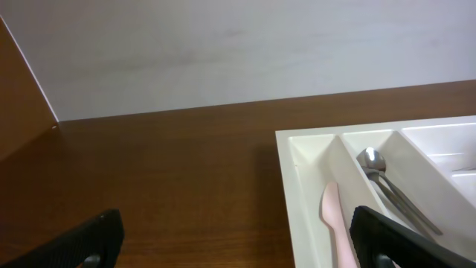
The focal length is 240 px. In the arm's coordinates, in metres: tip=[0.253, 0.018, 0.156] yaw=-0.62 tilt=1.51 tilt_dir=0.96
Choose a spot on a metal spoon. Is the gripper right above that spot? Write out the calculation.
Metal spoon: pixel (370, 160)
Spot straight below the gripper: below the picture
Offset right in the picture ≈ 0.176 m
Offset up in the picture ≈ 0.220 m
Picture right, in the arm's axes = (cos(yaw), sin(yaw)) = (cos(-0.62), sin(-0.62)) = (0.814, -0.581)
Picture up, in the arm's axes = (-sin(yaw), cos(yaw)) = (0.581, 0.814)
Move = offset right * picture right + offset up * picture up = 0.176 * (0.814, -0.581) + 0.220 * (0.581, 0.814) = (0.271, 0.077) m
New position = tip + move = (0.253, 0.018) + (0.271, 0.077) = (0.524, 0.095) m
Distance to move = sqrt(0.271^2 + 0.077^2) = 0.282 m
Lined up (within 0.02 m)? 0.282 >= 0.02, so no
